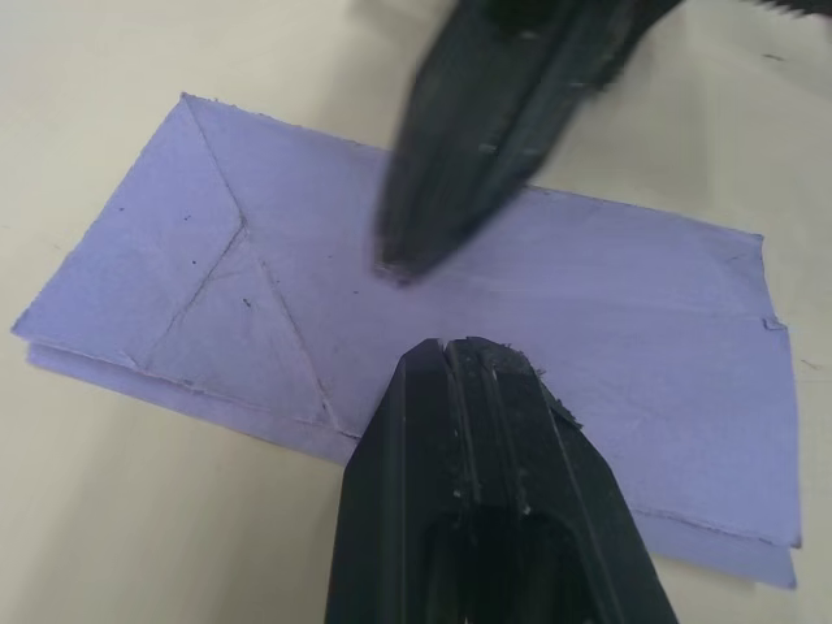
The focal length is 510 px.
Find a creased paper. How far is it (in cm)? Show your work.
Position in the image: (196, 278)
Edge pixels: (94, 223), (797, 419)
Size in the image = sqrt((797 - 94)^2 + (419 - 223)^2) = 730 px
Real size ≈ 14.4 cm
Distance from the camera = focal length * real size / size in the image = 510 * 14.4 / 730 = 10.1 cm
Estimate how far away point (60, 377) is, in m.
0.092
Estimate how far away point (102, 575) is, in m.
0.081
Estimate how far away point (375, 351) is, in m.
0.095
